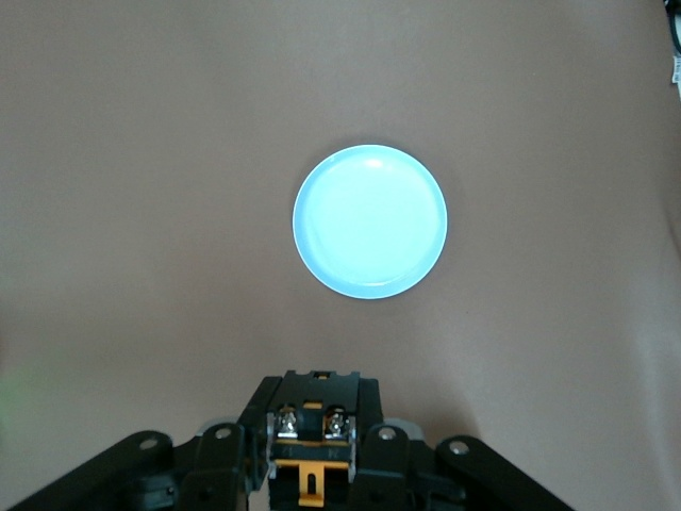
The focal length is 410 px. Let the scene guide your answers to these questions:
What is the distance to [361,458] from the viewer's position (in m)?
0.104

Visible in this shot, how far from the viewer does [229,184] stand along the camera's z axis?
51.7 centimetres

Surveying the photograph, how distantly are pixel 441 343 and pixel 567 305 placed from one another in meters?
0.167

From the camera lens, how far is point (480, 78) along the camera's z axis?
481 millimetres

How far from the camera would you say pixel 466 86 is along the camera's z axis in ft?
1.585

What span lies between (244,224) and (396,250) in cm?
19.5

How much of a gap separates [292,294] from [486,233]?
0.258 meters

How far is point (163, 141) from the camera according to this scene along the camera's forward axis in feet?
1.678

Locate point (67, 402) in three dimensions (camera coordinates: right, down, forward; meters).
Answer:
(-0.393, 0.203, 0.581)

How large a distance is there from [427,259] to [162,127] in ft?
1.202

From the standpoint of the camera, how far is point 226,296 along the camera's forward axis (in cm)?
54.2

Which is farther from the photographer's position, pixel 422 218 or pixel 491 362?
pixel 491 362

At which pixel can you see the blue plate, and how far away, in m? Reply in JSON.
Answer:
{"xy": [370, 223], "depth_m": 0.512}

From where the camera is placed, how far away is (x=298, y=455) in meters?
0.133

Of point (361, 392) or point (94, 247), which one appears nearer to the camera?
point (361, 392)

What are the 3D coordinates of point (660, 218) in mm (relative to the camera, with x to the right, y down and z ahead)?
(385, -50, 497)

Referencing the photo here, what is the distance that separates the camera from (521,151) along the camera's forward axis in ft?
1.614

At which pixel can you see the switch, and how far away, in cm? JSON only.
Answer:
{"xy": [314, 411], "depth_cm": 13.5}

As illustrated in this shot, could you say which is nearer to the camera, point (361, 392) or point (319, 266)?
point (361, 392)
